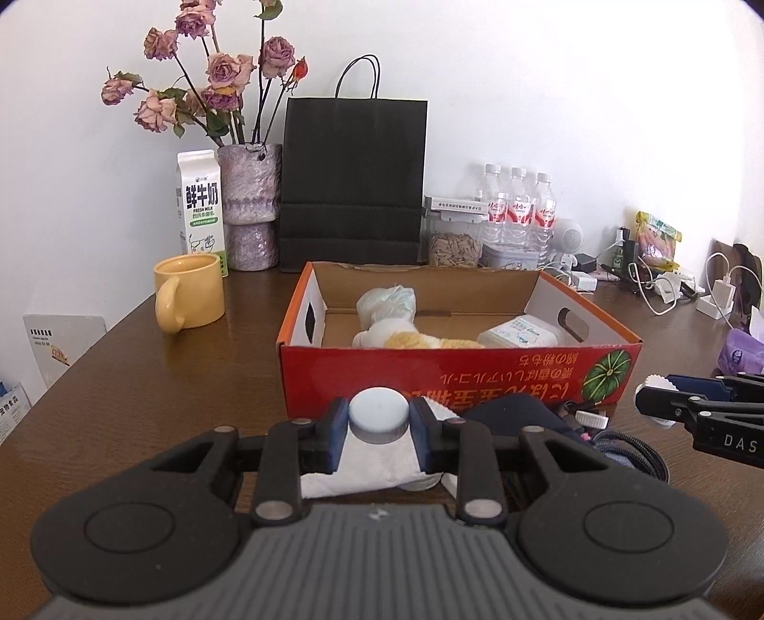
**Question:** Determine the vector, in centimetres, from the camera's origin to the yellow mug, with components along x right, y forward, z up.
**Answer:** (-23.7, 39.2, 4.3)

